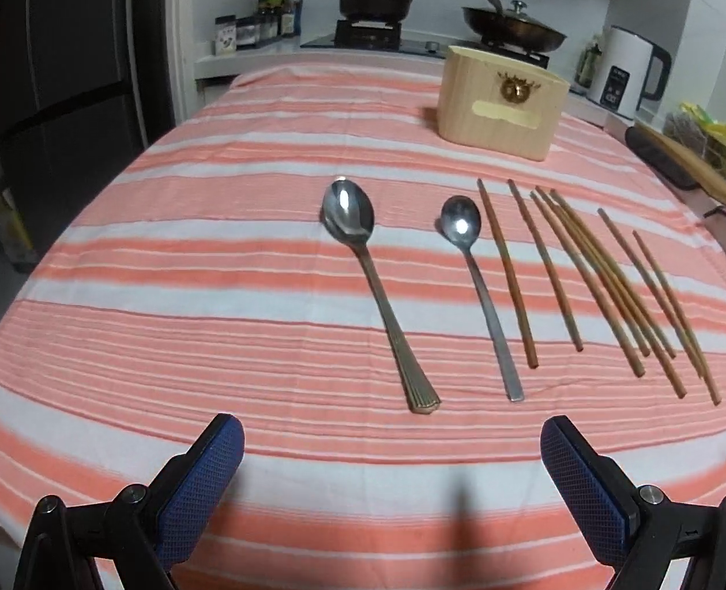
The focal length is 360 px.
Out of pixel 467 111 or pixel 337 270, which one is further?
pixel 467 111

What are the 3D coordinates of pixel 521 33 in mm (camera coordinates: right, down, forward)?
(406, -719, 699)

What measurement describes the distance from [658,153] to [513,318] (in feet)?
2.017

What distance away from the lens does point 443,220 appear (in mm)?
278

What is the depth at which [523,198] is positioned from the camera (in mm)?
343

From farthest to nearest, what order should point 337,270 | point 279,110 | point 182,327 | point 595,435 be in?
point 279,110, point 337,270, point 182,327, point 595,435

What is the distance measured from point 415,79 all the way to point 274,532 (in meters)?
0.768

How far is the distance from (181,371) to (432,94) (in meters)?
0.650

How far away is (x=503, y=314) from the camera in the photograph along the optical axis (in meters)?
0.225

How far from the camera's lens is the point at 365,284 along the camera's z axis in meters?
0.237

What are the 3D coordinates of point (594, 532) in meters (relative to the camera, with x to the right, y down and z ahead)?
(0.056, 0.058, 0.059)

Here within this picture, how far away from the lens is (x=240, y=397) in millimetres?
174

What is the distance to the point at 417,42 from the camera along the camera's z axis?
96.4 centimetres

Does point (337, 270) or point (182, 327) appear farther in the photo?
point (337, 270)

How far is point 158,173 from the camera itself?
0.347 m

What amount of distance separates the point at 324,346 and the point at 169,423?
3.83 inches

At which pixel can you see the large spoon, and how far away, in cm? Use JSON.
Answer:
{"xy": [373, 286], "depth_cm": 23.3}

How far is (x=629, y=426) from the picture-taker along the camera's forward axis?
0.537ft
